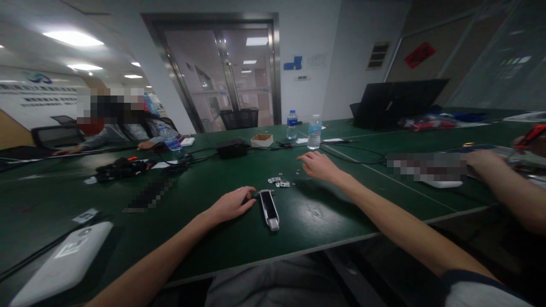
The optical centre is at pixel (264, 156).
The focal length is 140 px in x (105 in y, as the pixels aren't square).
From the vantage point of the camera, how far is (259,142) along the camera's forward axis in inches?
29.61

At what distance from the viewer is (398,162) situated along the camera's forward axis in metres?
0.48

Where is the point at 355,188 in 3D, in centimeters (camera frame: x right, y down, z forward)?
(20.9, 9.9, 31.2)

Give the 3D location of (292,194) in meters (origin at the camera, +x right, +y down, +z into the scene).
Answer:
(0.080, 0.149, 0.391)

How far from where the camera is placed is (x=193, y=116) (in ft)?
8.64

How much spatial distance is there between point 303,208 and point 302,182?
0.12 metres

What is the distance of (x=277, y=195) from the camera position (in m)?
0.39

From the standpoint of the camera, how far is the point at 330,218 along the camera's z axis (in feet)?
1.03

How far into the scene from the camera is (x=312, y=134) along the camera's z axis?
63.7 cm

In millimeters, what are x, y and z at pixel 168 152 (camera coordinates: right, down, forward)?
(-637, -29, 900)

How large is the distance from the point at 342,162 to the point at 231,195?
1.548ft

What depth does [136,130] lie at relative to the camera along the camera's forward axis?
3.883 feet

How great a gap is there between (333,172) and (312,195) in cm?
10.5

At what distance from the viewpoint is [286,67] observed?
2.35 meters

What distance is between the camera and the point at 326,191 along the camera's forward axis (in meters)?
0.39
